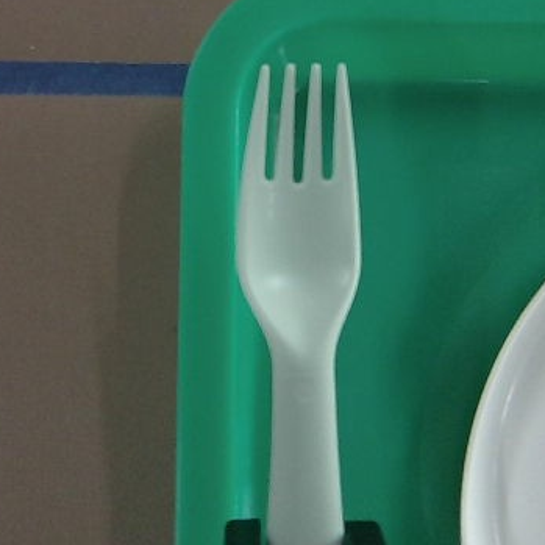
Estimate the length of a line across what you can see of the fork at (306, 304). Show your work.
Real span ≈ 2.1 cm
Edges: (250, 304), (350, 304)
Span in pixels = 350 − 250 = 100 px
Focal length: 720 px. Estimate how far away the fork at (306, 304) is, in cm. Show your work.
Distance = focal length × real span ÷ span in pixels = 720 × 2.1 ÷ 100 = 15.1 cm
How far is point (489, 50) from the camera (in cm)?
19.3
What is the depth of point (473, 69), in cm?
20.2
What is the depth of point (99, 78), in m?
0.214
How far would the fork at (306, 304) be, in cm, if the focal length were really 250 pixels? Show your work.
Distance = focal length × real span ÷ span in pixels = 250 × 2.1 ÷ 100 = 5.2 cm
